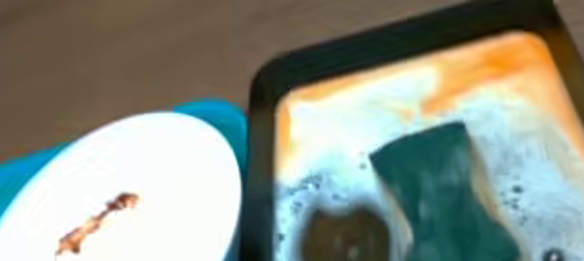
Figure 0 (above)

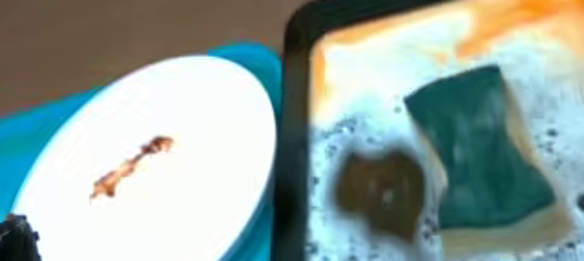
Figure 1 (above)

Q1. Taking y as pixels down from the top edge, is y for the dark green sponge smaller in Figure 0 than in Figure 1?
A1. no

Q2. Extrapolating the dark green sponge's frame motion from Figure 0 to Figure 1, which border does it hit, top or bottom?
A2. top

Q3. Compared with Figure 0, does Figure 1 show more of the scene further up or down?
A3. down

